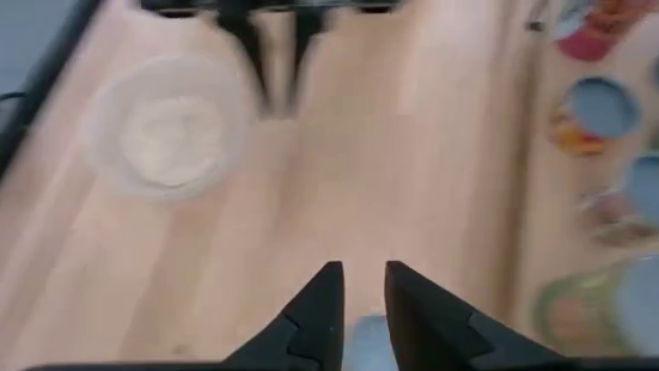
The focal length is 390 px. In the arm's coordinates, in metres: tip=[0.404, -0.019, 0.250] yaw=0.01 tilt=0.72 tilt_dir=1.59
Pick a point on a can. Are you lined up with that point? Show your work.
Can: at (593, 117)
Going straight down, the gripper lands at: (345, 337)
Error right in the image ≈ 0.216 m
Error up in the image ≈ 0.179 m
Image right, in the arm's axes = (cos(yaw), sin(yaw)) = (cos(0.01), sin(0.01)) = (1.000, 0.010)
Image up, in the arm's axes = (-sin(yaw), cos(yaw)) = (-0.010, 1.000)
Move = error right × image right + error up × image up = 0.216 × (1.000, 0.010) + 0.179 × (-0.010, 1.000) = (0.214, 0.181) m
Target = tip + move = (0.404, -0.019) + (0.214, 0.181) = (0.618, 0.162) m
Length of the move = √(0.214² + 0.181²) = 0.280 m
Lined up (within 0.02 m)? 0.280 ≥ 0.02, so no
